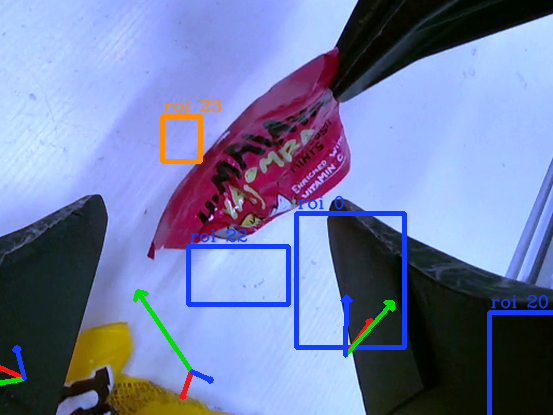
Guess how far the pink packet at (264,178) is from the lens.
6.5 inches
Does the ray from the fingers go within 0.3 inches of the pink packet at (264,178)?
no
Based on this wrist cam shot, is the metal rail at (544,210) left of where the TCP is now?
no
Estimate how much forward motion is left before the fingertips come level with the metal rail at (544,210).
3.3 inches
